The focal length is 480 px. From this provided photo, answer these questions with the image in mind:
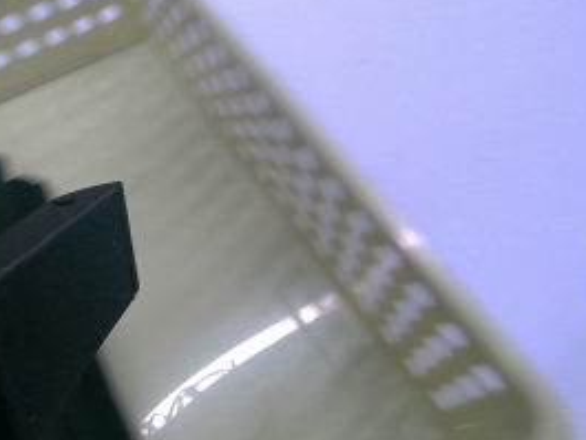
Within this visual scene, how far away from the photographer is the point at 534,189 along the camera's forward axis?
23.5cm

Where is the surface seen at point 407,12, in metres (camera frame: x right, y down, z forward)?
(0.073, -0.131, 0.293)

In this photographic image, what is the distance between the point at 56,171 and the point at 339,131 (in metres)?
0.142

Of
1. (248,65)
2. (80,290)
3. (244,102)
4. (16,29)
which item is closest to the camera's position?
(80,290)

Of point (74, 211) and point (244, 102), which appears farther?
point (244, 102)

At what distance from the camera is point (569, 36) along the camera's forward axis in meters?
0.281

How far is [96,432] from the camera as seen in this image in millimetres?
184

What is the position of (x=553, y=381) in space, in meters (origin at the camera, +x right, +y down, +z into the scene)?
(0.110, 0.068, 0.193)

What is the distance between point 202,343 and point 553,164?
0.196m

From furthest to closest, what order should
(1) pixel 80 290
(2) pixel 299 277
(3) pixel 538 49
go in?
(3) pixel 538 49
(2) pixel 299 277
(1) pixel 80 290

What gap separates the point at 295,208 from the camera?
8.18 inches

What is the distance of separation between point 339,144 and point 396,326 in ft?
0.355

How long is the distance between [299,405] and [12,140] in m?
0.193

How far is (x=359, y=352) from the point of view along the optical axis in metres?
0.199

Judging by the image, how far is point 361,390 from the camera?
193 mm

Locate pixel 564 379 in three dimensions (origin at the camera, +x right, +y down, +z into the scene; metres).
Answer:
(0.115, 0.068, 0.194)

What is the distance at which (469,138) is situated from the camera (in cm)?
25.0

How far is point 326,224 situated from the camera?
18.5cm

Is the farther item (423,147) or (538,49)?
(538,49)

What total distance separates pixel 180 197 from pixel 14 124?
0.324ft

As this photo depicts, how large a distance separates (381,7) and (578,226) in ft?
0.577

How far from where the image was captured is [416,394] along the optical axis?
7.48 inches

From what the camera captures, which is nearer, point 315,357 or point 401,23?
point 315,357
